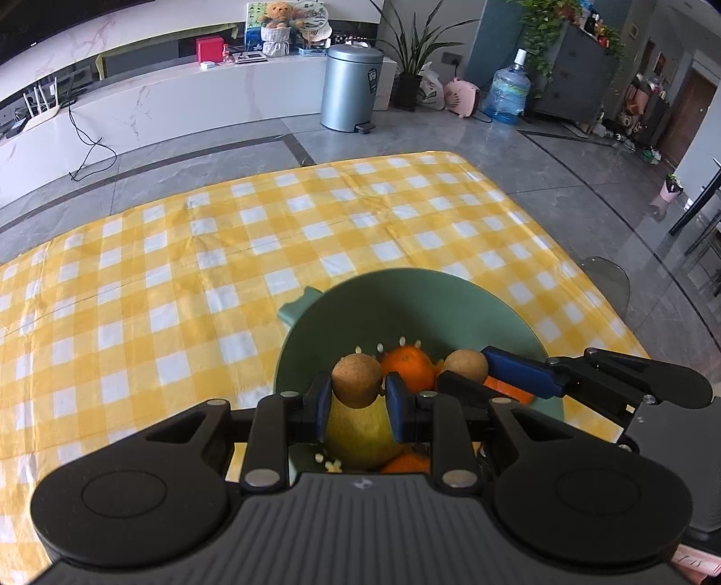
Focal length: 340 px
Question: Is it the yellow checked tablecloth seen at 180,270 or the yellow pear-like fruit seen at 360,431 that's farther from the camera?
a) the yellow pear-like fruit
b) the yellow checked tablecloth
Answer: b) the yellow checked tablecloth

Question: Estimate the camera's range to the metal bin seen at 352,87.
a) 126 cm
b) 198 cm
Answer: a) 126 cm

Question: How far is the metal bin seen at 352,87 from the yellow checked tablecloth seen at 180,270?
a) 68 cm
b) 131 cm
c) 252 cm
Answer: b) 131 cm

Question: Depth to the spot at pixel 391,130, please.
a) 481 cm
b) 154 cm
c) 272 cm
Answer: b) 154 cm

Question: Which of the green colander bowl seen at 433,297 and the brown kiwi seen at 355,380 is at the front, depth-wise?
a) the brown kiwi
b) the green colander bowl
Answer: a) the brown kiwi

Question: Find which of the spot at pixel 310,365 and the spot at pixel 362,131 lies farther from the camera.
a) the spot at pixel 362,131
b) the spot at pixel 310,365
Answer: a) the spot at pixel 362,131

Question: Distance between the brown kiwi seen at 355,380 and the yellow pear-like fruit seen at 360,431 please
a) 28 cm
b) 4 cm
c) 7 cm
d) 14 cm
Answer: c) 7 cm

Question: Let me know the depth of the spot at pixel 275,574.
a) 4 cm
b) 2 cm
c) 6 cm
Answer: a) 4 cm

